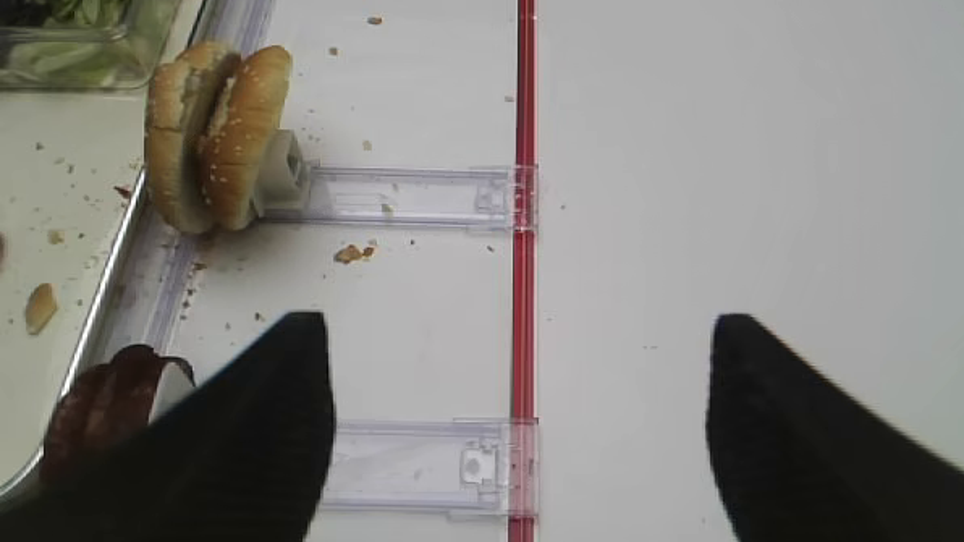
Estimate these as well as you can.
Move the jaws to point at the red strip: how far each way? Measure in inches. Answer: 0.1 right, then 5.7 down
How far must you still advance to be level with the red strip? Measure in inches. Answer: 7.5
